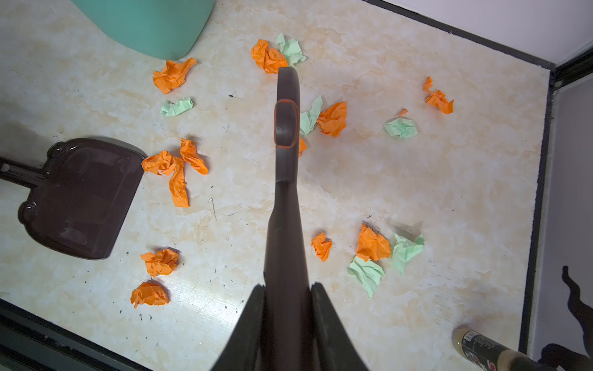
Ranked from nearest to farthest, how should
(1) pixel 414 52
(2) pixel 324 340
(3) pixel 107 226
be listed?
(2) pixel 324 340
(3) pixel 107 226
(1) pixel 414 52

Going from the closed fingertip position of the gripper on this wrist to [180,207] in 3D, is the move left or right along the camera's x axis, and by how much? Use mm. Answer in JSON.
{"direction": "left", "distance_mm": 174}

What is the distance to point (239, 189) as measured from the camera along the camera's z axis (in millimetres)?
349

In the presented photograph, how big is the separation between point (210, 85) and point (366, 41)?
0.316 metres

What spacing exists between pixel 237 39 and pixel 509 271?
0.608 m

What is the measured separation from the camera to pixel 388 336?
1.028 ft

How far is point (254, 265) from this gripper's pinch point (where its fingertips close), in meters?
0.251

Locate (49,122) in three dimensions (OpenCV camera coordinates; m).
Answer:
(-0.413, -0.087, 0.359)

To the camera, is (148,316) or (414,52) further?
(414,52)

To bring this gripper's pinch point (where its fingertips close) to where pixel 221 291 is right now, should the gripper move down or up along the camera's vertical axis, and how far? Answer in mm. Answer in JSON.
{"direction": "down", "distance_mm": 114}

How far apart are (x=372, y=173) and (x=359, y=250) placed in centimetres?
12.3

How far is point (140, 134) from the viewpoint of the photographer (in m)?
0.361

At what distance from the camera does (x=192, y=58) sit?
14.72 inches

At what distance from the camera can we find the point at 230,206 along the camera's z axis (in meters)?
0.343

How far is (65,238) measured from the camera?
322 millimetres

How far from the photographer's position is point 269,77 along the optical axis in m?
0.392

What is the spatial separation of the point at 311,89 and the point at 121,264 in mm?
418

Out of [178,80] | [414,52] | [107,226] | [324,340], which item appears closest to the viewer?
[324,340]

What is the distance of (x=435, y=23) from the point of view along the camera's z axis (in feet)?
1.441

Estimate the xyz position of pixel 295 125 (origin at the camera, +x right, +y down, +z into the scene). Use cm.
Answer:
(0.5, -3.2, 13.8)

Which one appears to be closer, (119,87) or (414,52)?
(119,87)

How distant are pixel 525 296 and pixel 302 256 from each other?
47.2cm

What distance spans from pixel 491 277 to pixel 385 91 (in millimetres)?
342

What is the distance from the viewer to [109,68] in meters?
0.383

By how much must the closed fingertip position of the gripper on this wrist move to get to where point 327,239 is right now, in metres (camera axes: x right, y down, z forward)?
(0.066, 0.046, 0.244)

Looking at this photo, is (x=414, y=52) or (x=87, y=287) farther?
(x=414, y=52)

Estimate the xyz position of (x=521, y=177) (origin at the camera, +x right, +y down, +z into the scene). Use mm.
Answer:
(417, 3, 369)
